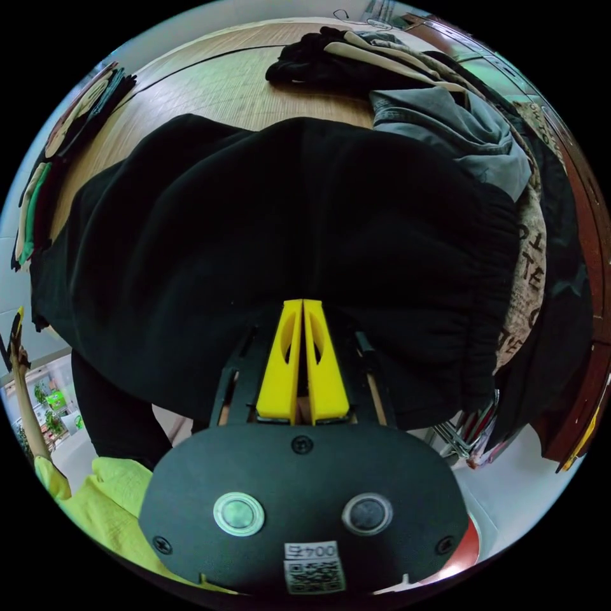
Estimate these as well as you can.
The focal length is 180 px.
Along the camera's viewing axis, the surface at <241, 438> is 45mm out.
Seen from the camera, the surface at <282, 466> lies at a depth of 40mm.
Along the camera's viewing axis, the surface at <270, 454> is 42mm out.
